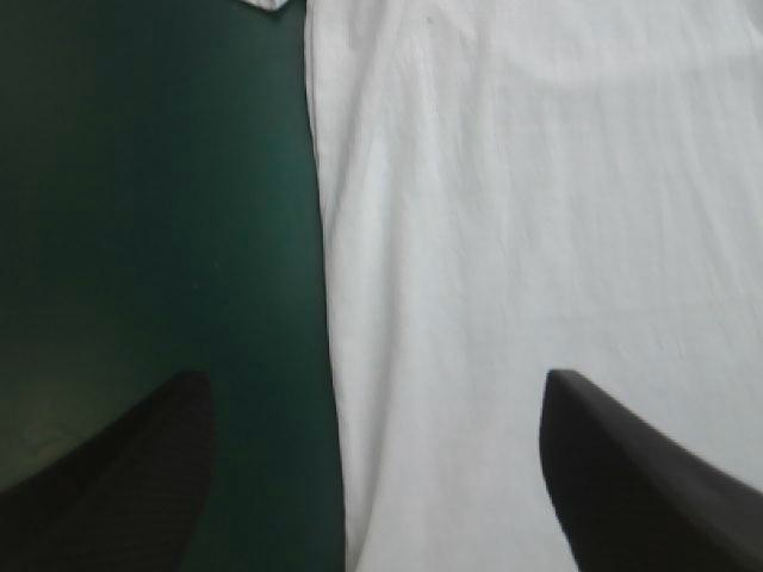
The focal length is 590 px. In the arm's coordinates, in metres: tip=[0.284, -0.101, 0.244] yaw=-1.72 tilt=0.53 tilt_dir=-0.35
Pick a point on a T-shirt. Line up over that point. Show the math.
T-shirt: at (537, 263)
Spot straight below the gripper: (342, 374)
Error right in the picture ≈ 0.098 m
Error up in the picture ≈ 0.052 m
Picture right, in the arm's axes = (cos(yaw), sin(yaw)) = (cos(-1.72), sin(-1.72)) = (-0.149, -0.989)
Picture up, in the arm's axes = (-sin(yaw), cos(yaw)) = (0.989, -0.149)
Move = error right × picture right + error up × picture up = 0.098 × (-0.149, -0.989) + 0.052 × (0.989, -0.149) = (0.037, -0.105) m
Target = tip + move = (0.284, -0.101) + (0.037, -0.105) = (0.321, -0.206) m
Distance to move = √(0.037² + (-0.105)²) = 0.111 m
Lined up already (within 0.02 m)? 0.111 ≥ 0.02, so no
